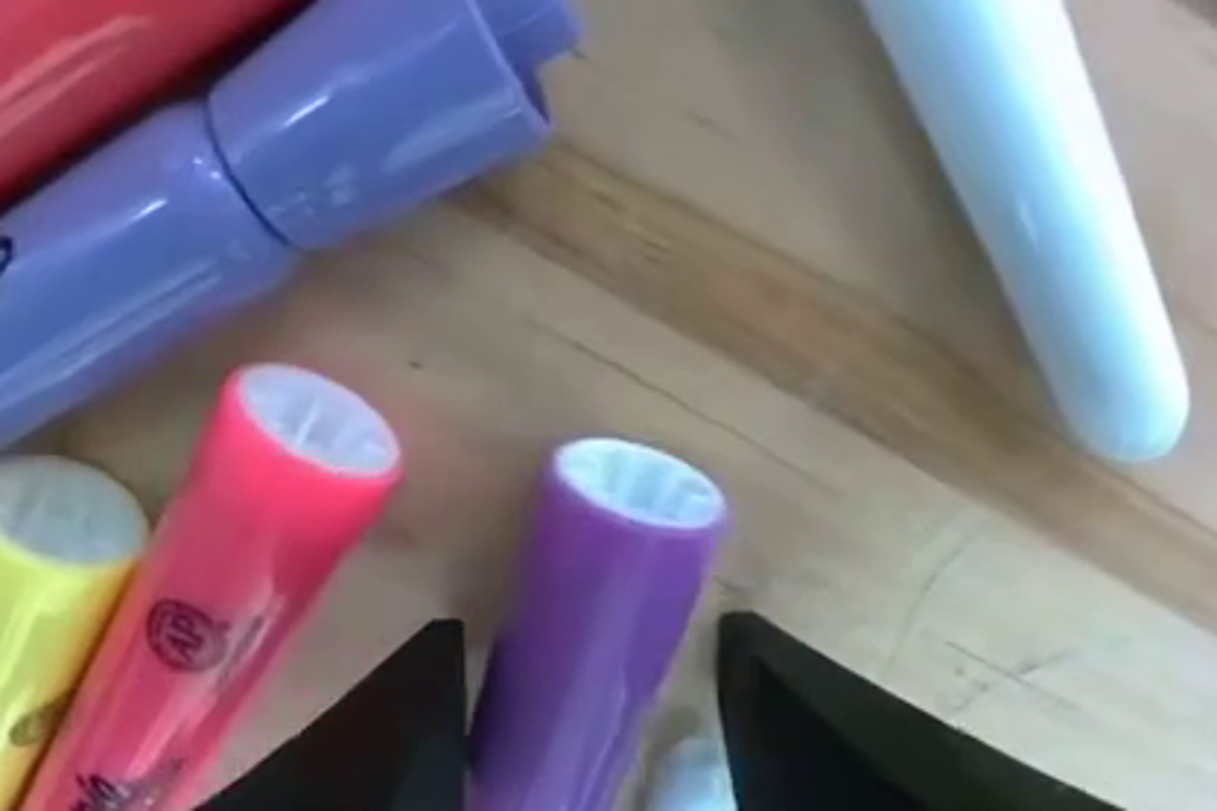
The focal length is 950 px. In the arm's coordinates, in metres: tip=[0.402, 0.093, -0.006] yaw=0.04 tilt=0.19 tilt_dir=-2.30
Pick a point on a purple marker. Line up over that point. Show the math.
Purple marker: at (570, 689)
Going straight down, the gripper lands at: (610, 669)
Offset right in the image ~ -0.004 m
Offset up in the image ~ 0.010 m, after correcting for the viewing angle (in raw pixels, the point is below the landing spot)
Image right, in the arm's axes = (cos(yaw), sin(yaw)) = (cos(0.04), sin(0.04)) = (0.999, 0.040)
Image up, in the arm's axes = (-sin(yaw), cos(yaw)) = (-0.040, 0.999)
Move = offset right * image right + offset up * image up = -0.004 * (0.999, 0.040) + 0.010 * (-0.040, 0.999) = (-0.004, 0.010) m
Goal = tip + move = (0.402, 0.093) + (-0.004, 0.010) = (0.398, 0.103) m
Length of the move = sqrt((-0.004)**2 + 0.010**2) = 0.011 m
Lined up to begin with (within 0.02 m)? 0.011 < 0.02, so yes
